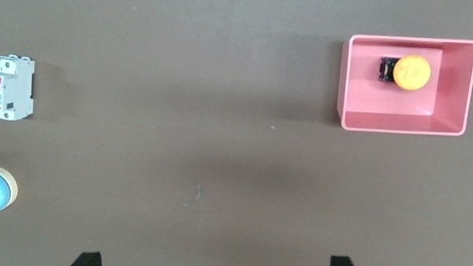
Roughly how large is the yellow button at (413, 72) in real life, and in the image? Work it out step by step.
True size ≈ 4.1 cm
Endpoints: (393, 72), (430, 72)
Apparent size = 430 - 393 = 37 px
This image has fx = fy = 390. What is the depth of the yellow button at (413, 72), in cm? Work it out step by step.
Distance = focal length · true size / apparent size = 390 · 4.1 / 37 = 43.2 cm
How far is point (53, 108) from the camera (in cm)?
53.0
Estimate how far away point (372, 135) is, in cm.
52.5
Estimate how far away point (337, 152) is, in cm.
53.2
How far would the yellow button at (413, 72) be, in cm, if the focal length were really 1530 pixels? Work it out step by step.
Distance = focal length · true size / apparent size = 1530 · 4.1 / 37 = 169.5 cm
